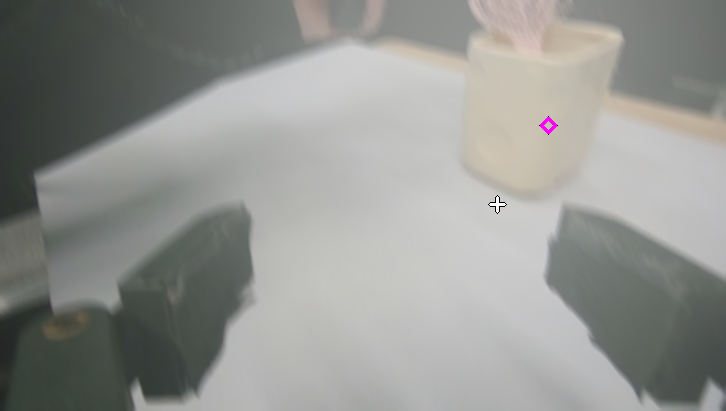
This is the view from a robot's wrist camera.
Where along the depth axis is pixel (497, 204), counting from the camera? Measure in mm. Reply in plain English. 289 mm or so.
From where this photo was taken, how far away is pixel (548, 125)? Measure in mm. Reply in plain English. Around 247 mm.
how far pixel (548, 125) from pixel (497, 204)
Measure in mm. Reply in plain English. The distance is about 70 mm.
